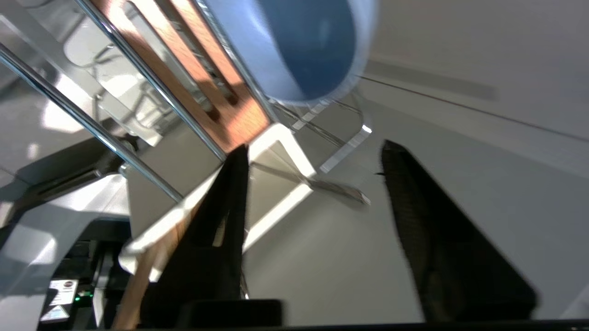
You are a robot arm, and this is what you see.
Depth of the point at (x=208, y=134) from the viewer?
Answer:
20.5 cm.
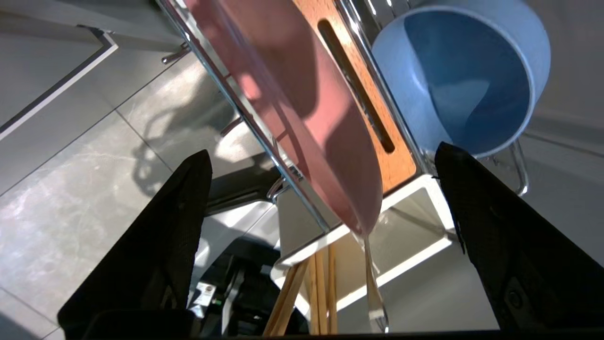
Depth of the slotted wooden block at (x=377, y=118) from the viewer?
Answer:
22.0 cm.
